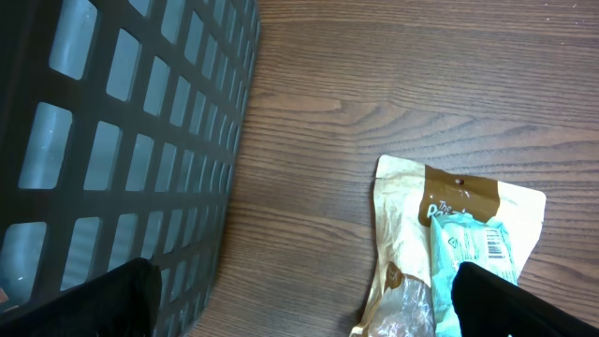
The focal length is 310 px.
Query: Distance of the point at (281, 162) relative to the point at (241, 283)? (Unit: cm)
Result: Around 13.2 centimeters
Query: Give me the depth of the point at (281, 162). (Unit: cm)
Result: Around 32.0 centimeters
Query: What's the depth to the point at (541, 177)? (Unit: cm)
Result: Around 28.2 centimeters
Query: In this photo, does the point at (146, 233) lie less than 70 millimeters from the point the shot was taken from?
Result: No
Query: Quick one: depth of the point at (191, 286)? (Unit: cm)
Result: Around 23.0 centimeters
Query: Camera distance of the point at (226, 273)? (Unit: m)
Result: Around 0.318 meters
